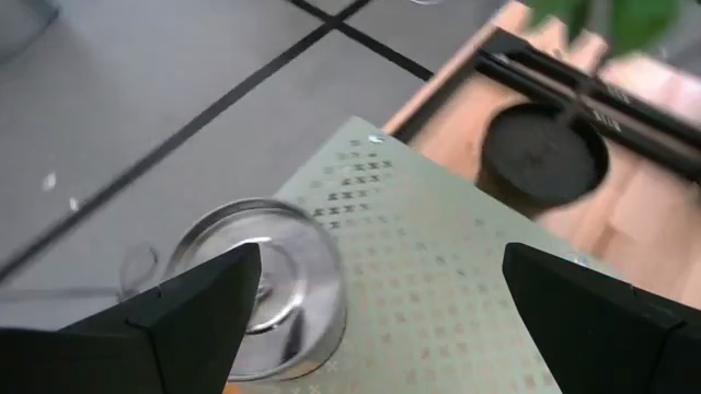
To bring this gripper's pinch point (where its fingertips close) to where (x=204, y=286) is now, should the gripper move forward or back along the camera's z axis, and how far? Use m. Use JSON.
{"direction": "back", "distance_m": 0.035}

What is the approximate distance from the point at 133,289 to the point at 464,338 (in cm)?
123.5

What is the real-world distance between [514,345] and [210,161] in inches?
52.44

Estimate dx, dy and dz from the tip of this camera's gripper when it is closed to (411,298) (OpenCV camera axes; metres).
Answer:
(0.027, 0.043, 0.115)

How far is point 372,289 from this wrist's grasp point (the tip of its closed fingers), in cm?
12.4

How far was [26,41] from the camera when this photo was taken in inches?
66.02

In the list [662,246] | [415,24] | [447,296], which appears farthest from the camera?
[415,24]

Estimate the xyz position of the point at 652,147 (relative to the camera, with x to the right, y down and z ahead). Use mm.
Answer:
(377, -67, 443)

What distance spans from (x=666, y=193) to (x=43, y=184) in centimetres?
177.0

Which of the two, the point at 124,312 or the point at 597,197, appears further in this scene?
the point at 597,197

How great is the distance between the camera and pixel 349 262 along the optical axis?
0.236m

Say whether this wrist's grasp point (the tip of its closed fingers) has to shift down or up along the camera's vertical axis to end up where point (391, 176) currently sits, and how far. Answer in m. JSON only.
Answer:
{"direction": "up", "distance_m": 0.037}

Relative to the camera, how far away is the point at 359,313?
0.221 metres

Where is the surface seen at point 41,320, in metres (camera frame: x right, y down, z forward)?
(-0.972, 0.373, 1.092)

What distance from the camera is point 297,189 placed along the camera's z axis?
259mm

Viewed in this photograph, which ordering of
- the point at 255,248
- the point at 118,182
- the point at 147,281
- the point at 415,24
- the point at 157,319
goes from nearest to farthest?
the point at 157,319 < the point at 255,248 < the point at 147,281 < the point at 118,182 < the point at 415,24

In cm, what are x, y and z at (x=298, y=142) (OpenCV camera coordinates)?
(-21.5, -22.5, 139.1)

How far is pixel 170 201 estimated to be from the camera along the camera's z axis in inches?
50.41

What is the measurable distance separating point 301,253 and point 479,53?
0.477 metres

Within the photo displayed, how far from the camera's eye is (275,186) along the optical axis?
4.276 ft

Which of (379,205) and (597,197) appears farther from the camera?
(597,197)

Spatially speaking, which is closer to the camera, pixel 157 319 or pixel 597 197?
pixel 157 319

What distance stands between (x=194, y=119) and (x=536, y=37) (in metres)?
1.299

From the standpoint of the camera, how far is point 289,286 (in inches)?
5.56

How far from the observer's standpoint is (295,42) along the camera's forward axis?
1645 mm

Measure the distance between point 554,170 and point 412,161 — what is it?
16.1 cm

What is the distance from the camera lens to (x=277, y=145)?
1386 millimetres
